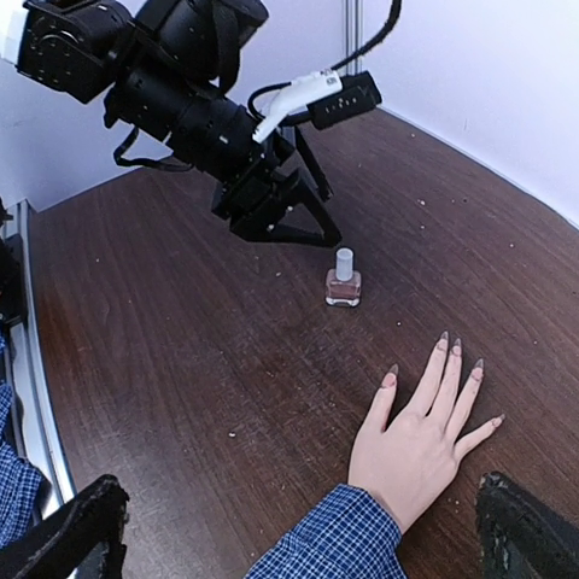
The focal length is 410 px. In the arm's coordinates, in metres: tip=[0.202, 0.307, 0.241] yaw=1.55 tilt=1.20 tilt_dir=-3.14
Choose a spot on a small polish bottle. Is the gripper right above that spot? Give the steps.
Small polish bottle: at (344, 282)
Where the gripper would land: (316, 569)
Error right in the picture ~ 0.035 m
Error up in the picture ~ 0.267 m
Picture right, in the arm's axes = (cos(yaw), sin(yaw)) = (cos(1.55), sin(1.55)) = (0.021, 1.000)
Picture up, in the arm's axes = (-sin(yaw), cos(yaw)) = (-1.000, 0.021)
Move = error right * picture right + error up * picture up = 0.035 * (0.021, 1.000) + 0.267 * (-1.000, 0.021) = (-0.266, 0.041) m
New position = tip + move = (0.202, 0.307) + (-0.266, 0.041) = (-0.064, 0.348) m
Length of the move = sqrt((-0.266)**2 + 0.041**2) = 0.269 m
Lined up (within 0.02 m)? 0.269 >= 0.02, so no
